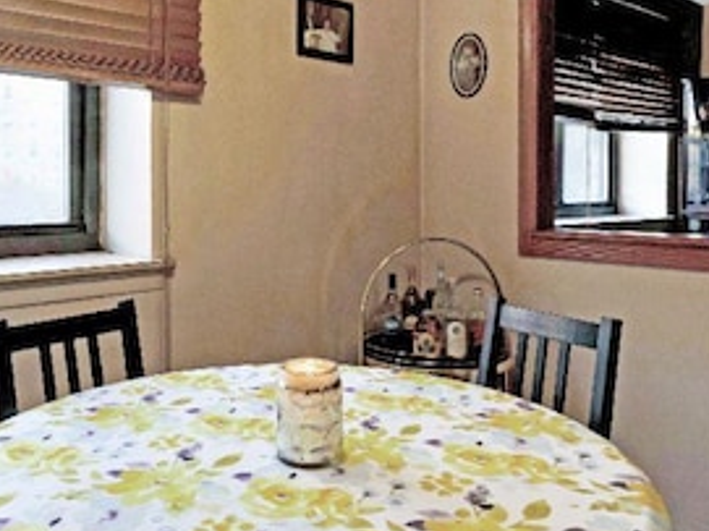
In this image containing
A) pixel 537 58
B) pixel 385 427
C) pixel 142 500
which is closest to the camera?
pixel 142 500

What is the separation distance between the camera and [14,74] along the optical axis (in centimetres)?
192

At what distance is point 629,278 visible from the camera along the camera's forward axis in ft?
8.59

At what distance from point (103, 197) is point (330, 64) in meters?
0.98

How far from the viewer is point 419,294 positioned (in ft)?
10.3

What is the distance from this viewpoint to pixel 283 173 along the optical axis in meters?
2.62

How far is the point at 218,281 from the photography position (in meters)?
2.45

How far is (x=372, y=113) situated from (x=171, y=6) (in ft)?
3.29

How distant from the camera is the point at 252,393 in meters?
1.58

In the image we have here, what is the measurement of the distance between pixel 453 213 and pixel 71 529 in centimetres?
233

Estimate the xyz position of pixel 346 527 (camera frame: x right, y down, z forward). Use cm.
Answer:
(-2, 33, 101)

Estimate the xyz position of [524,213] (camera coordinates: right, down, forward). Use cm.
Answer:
(64, -22, 287)

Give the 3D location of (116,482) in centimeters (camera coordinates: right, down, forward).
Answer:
(-36, 31, 112)

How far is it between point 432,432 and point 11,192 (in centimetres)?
151

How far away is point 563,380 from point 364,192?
1362 mm

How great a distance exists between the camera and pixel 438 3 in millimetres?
3038

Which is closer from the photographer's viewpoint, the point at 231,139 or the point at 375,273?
the point at 231,139

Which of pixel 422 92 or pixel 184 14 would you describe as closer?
pixel 184 14

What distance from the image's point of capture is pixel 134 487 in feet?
3.64

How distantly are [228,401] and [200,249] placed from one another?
96 centimetres

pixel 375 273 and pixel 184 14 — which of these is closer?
pixel 184 14

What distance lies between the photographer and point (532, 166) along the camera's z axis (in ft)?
9.27

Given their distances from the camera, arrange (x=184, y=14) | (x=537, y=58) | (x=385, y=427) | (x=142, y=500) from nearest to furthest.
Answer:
1. (x=142, y=500)
2. (x=385, y=427)
3. (x=184, y=14)
4. (x=537, y=58)
